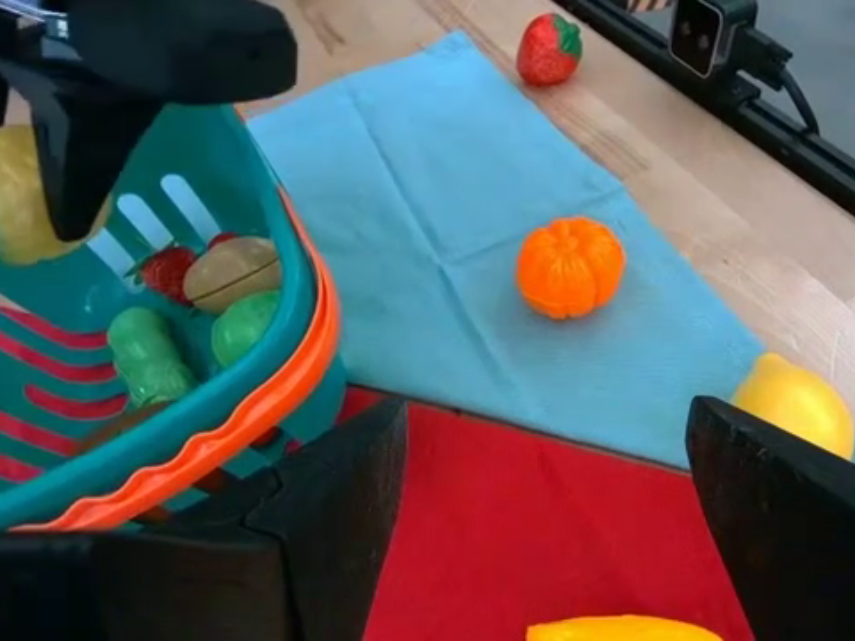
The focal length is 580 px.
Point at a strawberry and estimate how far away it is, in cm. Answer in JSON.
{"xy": [547, 52], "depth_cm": 39.1}
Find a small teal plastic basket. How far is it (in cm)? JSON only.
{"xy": [24, 390], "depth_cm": 27.3}
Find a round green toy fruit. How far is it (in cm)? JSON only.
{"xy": [241, 323], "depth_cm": 26.2}
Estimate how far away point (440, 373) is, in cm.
28.4
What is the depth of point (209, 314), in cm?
32.8
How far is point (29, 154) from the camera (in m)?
0.21
